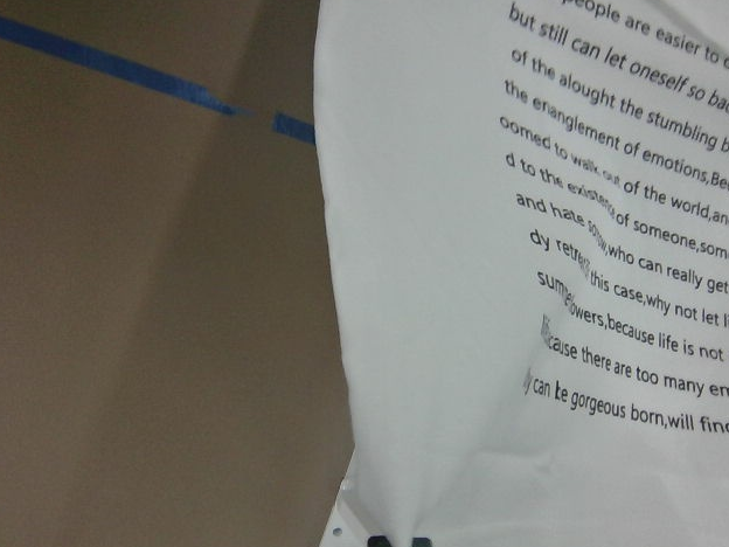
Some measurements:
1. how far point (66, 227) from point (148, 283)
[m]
0.048 meters.
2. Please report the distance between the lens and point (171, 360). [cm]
29.4 centimeters.
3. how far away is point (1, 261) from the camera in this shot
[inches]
10.6 inches.
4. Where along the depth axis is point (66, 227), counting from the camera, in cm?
27.3 centimeters.
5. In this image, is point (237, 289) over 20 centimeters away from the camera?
Yep.
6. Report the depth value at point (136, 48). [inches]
10.8 inches.
